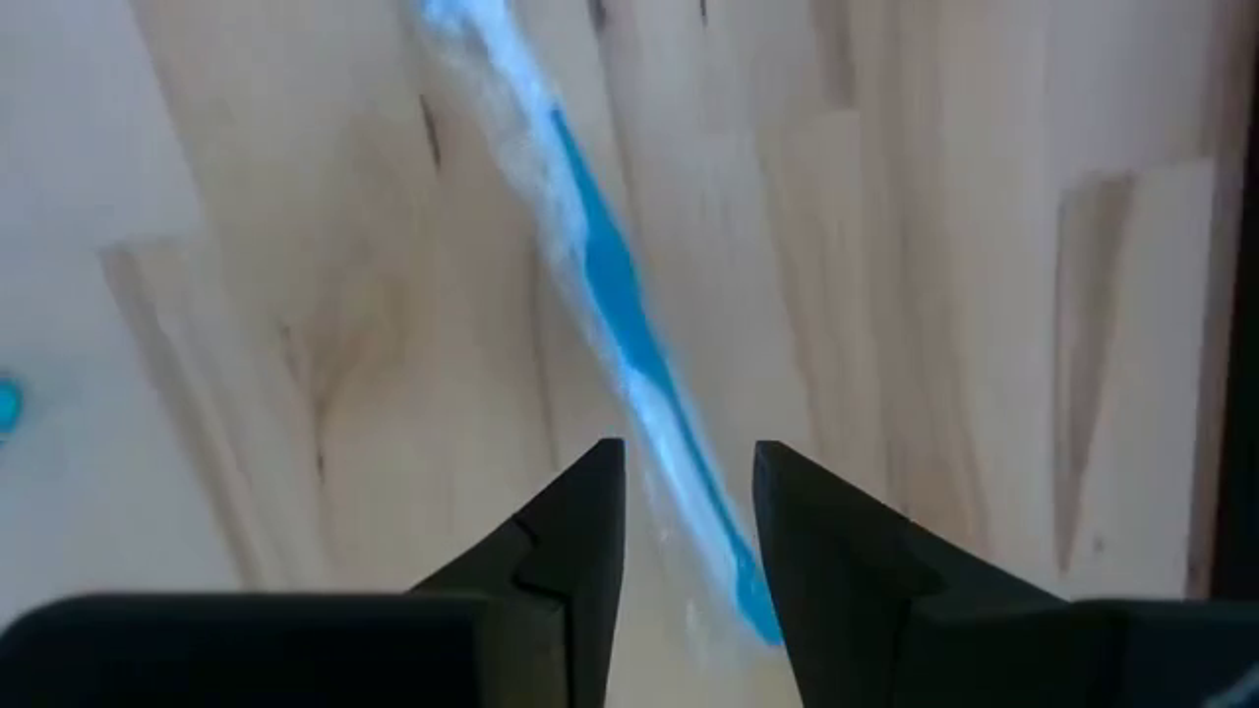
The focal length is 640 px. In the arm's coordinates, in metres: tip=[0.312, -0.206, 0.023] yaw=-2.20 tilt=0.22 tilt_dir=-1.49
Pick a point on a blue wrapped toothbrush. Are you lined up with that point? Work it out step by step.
Blue wrapped toothbrush: at (610, 313)
Going straight down, the gripper lands at: (652, 406)
Offset right in the picture ≈ -0.009 m
Offset up in the picture ≈ 0.022 m
Picture right, in the arm's axes = (cos(yaw), sin(yaw)) = (cos(-2.20), sin(-2.20)) = (-0.589, -0.808)
Picture up, in the arm's axes = (-sin(yaw), cos(yaw)) = (0.808, -0.589)
Move = offset right × picture right + offset up × picture up = -0.009 × (-0.589, -0.808) + 0.022 × (0.808, -0.589) = (0.023, -0.006) m
Target = tip + move = (0.312, -0.206) + (0.023, -0.006) = (0.335, -0.212) m
Length of the move = √(0.023² + (-0.006)²) = 0.024 m
Lined up (within 0.02 m)? 0.024 ≥ 0.02, so no
